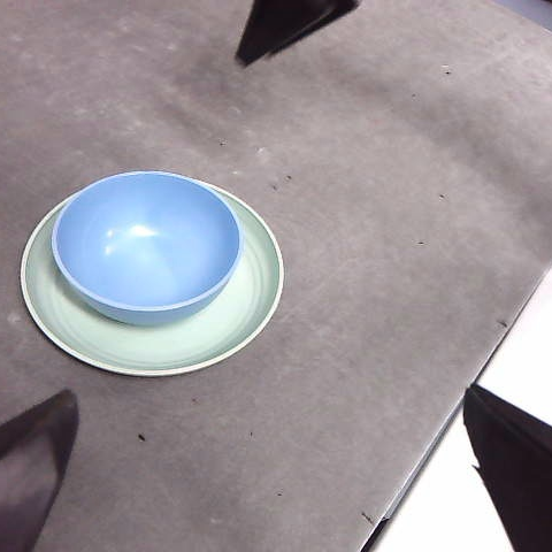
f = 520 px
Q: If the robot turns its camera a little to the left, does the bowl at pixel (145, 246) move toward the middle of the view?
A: yes
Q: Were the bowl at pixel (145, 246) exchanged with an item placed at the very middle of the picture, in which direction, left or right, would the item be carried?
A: left
